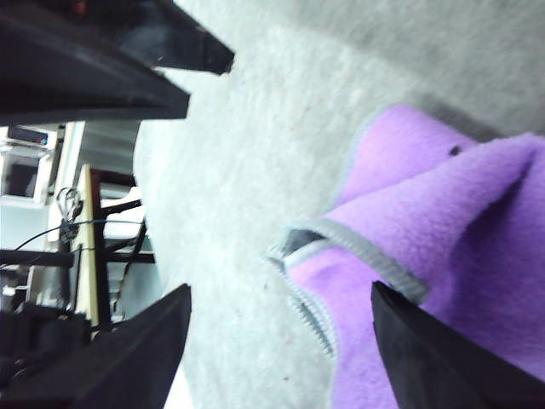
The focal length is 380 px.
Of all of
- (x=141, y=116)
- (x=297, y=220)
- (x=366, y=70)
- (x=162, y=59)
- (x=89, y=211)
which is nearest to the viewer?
(x=141, y=116)

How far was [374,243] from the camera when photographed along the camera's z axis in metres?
0.105

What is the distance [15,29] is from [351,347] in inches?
6.36

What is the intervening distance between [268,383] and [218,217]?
14.3cm

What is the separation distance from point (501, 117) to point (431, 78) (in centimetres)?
3.9

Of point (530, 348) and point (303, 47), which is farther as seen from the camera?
point (303, 47)

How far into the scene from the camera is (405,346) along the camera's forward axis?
9.7cm

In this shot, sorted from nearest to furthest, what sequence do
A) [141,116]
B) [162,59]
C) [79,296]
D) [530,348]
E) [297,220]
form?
[530,348], [141,116], [162,59], [297,220], [79,296]

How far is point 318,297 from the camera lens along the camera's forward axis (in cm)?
17.4

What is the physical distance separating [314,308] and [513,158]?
4.28 inches

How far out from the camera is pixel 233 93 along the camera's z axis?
1.112 ft

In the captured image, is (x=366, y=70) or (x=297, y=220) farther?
(x=297, y=220)

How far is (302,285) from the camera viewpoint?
0.178m

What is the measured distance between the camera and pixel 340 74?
0.219 meters

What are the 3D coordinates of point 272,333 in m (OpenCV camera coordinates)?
(-0.004, 0.081, 0.240)

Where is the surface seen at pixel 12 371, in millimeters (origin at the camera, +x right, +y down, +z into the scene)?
(-244, 154, 350)

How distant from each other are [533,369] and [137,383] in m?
0.101

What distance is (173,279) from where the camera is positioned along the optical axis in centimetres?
40.5

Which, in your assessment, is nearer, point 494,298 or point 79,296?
point 494,298

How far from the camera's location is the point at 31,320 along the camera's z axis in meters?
0.371

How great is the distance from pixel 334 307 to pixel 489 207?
0.080 metres

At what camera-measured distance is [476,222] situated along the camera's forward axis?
0.388 feet

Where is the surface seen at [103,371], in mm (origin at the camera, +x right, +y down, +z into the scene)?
(-34, 32, 75)
